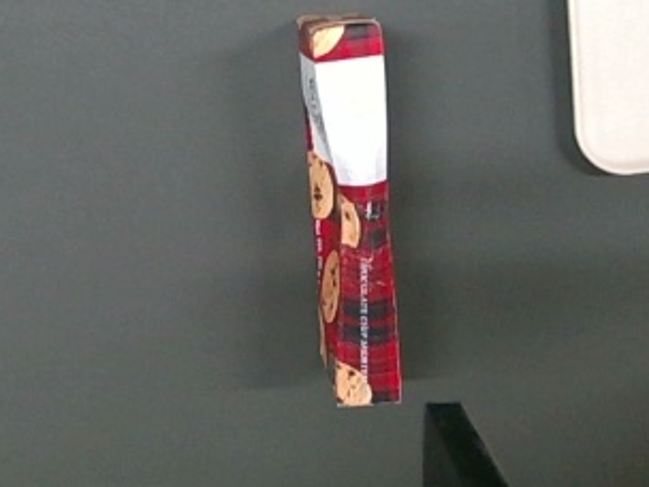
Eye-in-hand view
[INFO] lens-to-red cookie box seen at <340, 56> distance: 18.4 in.
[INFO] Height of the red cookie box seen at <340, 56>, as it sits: 3.6 in.
